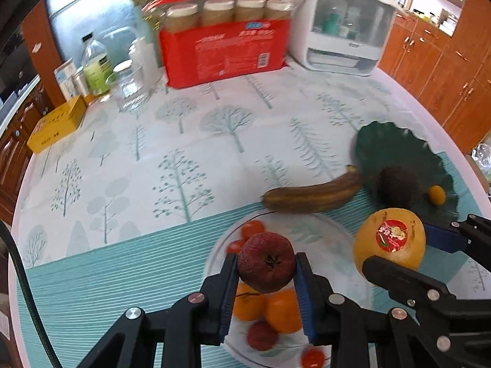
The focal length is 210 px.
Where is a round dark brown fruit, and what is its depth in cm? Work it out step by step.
Position in the image: (266, 262)
Endpoints: (252, 287), (282, 236)
Apparent size = sqrt((282 - 252)^2 + (287 - 236)^2) = 59 px
Real size: about 3.1 cm
Distance = focal length * real size / apparent size = 210 * 3.1 / 59 = 11.0 cm
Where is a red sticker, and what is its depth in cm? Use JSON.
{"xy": [392, 231], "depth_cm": 10.8}
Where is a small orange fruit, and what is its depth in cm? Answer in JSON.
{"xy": [281, 313], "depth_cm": 17.6}
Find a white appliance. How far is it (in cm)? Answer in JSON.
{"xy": [322, 40], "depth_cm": 37.0}
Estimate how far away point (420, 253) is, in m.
0.101
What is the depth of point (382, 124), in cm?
34.1
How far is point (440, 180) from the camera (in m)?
0.302
